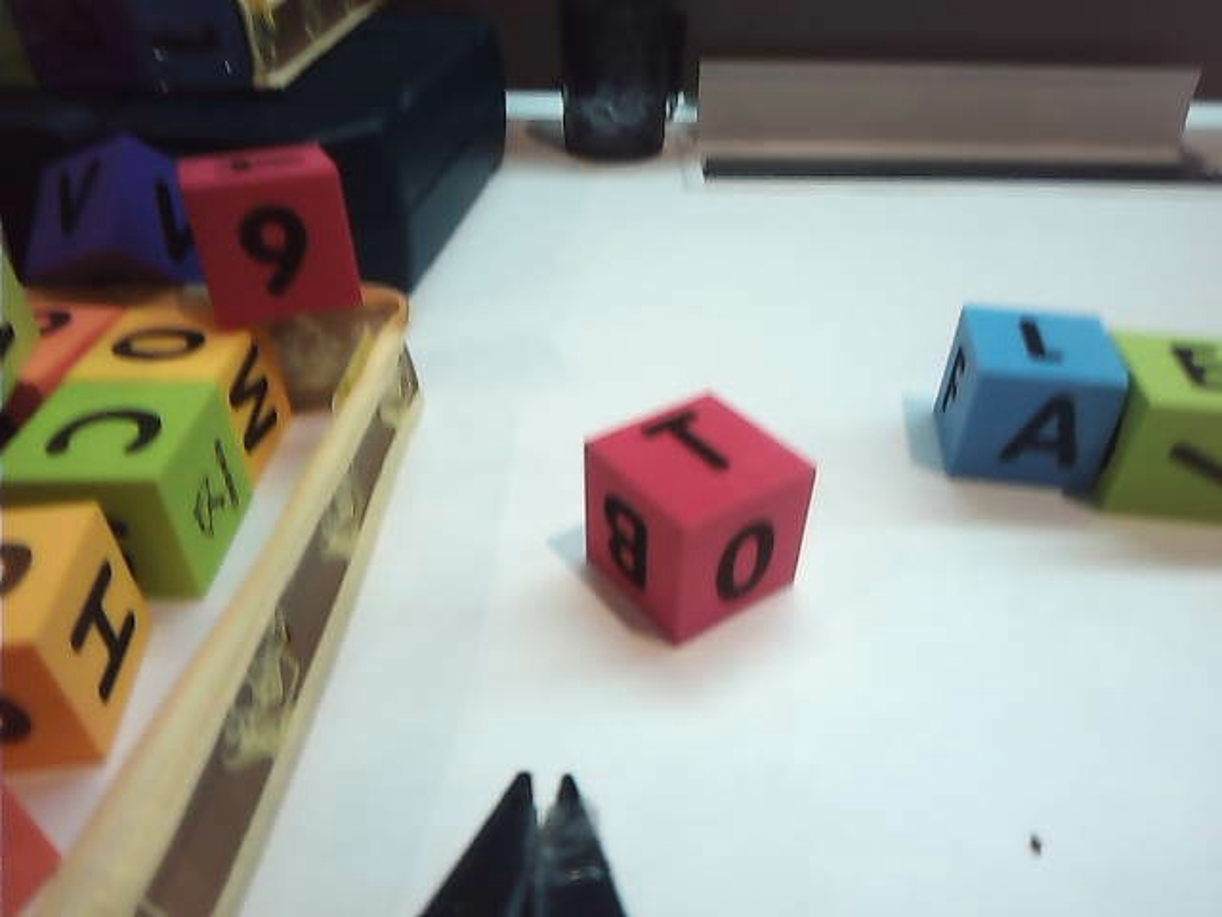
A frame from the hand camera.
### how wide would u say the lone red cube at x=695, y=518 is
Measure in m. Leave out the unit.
0.08

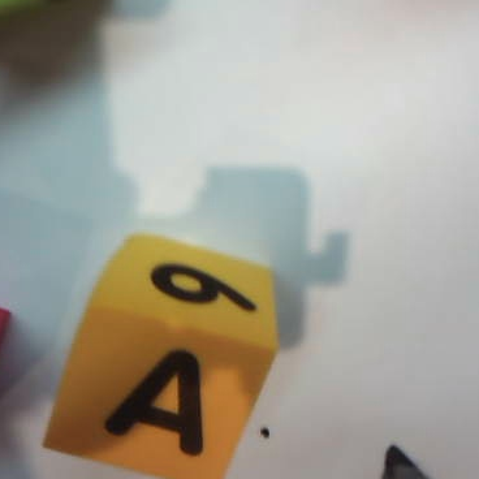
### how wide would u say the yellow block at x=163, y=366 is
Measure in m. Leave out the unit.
0.05

